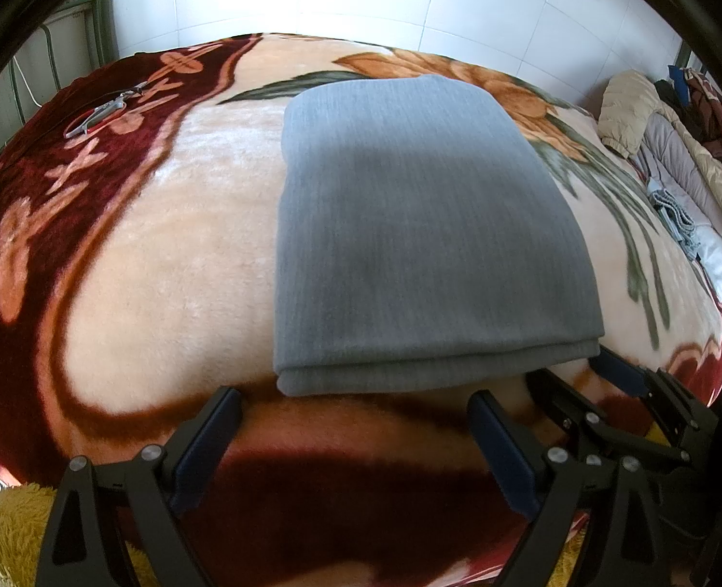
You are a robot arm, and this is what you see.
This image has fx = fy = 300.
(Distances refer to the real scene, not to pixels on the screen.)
So how far is the spot at pixel (570,119) from the spot at pixel (560,233)?
Answer:
67.1 centimetres
What's the distance from my viewpoint to the spot at pixel (169,394)?
Answer:
9.7 centimetres
Give me the depth of the spot at pixel (434,131).
Answer:
15.2 centimetres
